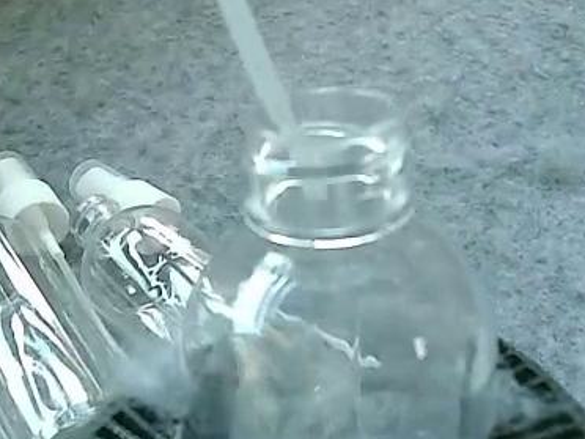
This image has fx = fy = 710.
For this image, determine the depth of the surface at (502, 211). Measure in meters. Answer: 0.28 m
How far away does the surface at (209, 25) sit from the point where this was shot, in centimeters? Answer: 37 cm
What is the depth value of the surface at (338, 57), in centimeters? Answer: 35 cm
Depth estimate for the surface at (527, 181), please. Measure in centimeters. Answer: 29 cm
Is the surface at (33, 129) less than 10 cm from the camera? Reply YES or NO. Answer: NO
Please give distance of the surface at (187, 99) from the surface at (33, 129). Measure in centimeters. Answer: 7 cm
